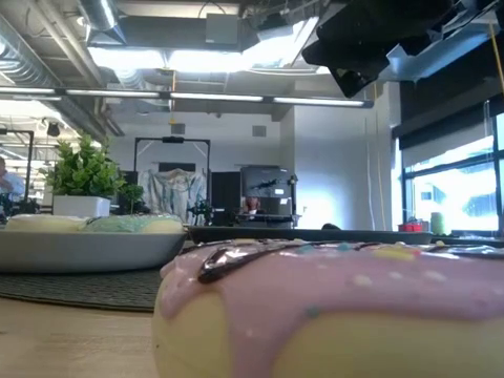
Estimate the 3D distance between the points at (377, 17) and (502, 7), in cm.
17.3
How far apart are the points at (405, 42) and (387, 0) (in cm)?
6.5
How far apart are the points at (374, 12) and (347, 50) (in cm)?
3.8
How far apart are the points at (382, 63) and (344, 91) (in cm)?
7.0
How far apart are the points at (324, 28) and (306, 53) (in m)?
0.026
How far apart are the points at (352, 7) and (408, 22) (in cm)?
3.8
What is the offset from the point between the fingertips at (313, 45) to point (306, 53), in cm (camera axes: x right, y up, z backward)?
-0.2, -0.1, -1.0
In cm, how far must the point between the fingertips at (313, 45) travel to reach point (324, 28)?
1.5
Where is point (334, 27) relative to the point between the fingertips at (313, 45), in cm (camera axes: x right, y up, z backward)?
1.0, 0.6, 1.5
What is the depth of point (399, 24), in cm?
22.7
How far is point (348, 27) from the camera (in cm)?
23.2
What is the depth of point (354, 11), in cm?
23.3
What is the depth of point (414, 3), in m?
0.232
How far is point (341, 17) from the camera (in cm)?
23.3
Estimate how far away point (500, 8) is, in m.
0.306
